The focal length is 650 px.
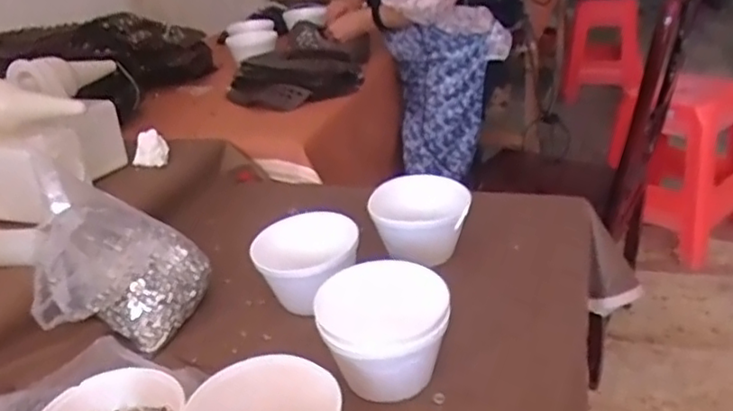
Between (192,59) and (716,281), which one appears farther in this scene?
(716,281)

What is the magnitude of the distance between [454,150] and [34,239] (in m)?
1.039

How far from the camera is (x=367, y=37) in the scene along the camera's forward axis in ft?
4.783

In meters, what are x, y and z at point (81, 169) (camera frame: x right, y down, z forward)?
(-0.395, -0.049, 0.904)

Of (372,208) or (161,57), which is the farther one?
(161,57)

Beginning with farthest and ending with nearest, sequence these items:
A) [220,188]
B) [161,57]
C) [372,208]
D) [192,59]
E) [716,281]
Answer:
[716,281] → [192,59] → [161,57] → [220,188] → [372,208]

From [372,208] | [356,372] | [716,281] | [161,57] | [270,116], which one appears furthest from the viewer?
[716,281]

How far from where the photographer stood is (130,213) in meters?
0.741

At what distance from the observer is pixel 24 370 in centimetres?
69.1

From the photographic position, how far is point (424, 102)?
5.154 ft

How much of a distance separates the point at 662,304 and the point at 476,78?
0.774 meters

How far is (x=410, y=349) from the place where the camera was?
0.580 meters

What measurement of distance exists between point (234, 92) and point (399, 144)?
45.2 cm

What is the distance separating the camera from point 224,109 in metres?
1.276

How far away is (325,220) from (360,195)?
297 millimetres

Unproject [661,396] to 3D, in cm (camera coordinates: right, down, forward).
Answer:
(64.8, 41.9, 143.4)

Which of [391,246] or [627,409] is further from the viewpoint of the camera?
[627,409]

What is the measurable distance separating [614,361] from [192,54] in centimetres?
126.9

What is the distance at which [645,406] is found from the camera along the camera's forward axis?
142.9 centimetres

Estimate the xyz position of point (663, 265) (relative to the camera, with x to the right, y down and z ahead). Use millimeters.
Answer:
(878, 177, 1932)

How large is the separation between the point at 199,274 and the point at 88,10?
1.264 metres

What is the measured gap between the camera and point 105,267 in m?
0.765

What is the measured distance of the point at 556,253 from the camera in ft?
2.940
